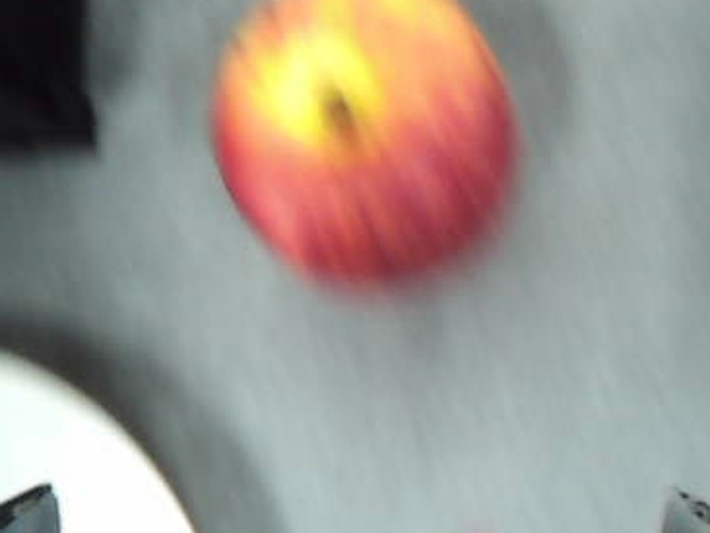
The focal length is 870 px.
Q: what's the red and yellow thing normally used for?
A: eating
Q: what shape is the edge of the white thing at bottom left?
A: curved, like part of a circle
Q: how far is the spot at (433, 247) from the apple seen at (365, 117) in real life
Answer in cm.
A: 3.3
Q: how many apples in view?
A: just one
